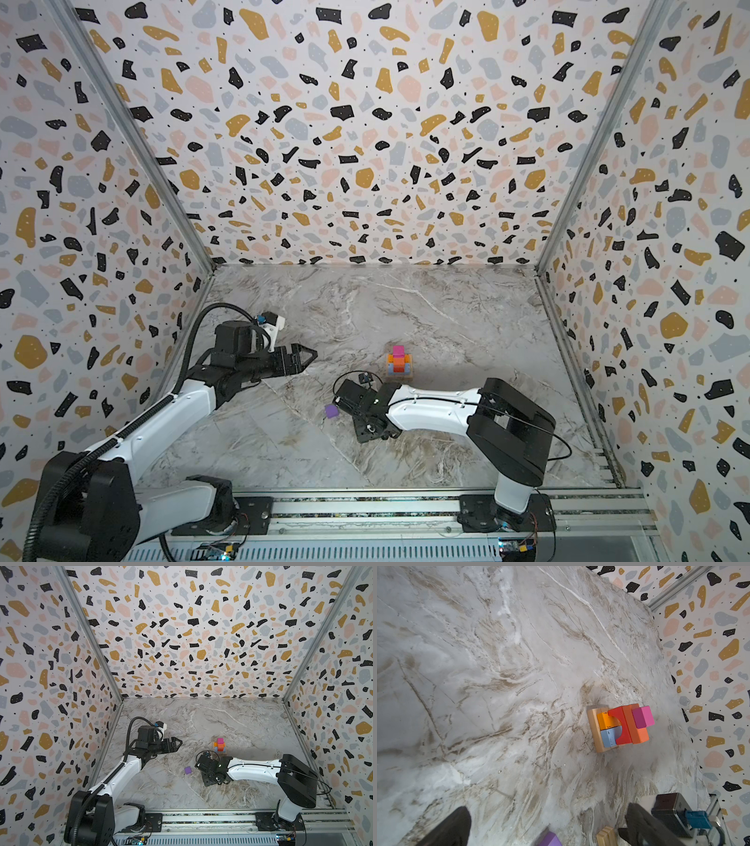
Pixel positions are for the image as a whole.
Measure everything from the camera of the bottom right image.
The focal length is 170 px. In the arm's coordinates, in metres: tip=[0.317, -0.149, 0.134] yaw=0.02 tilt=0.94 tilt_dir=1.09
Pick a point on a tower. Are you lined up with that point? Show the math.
Tower: pixel (620, 727)
Where the gripper would land, going straight down: (486, 799)
Gap right in the image ~ 0.202 m
Gap up in the image ~ 0.098 m
Image right, in the arm's axes = (cos(yaw), sin(yaw)) = (cos(0.02), sin(0.02)) = (1.000, 0.020)
Image up, in the arm's axes = (-sin(yaw), cos(yaw)) = (-0.020, 1.000)
Move = gap right * image right + gap up * image up = 0.202 * (1.000, 0.020) + 0.098 * (-0.020, 1.000) = (0.200, 0.102) m
New position = tip + move = (0.317, -0.149) + (0.200, 0.102) = (0.517, -0.047) m
Distance to move = sqrt(0.200**2 + 0.102**2) = 0.225 m
Lined up (within 0.02 m)? 0.225 >= 0.02, so no
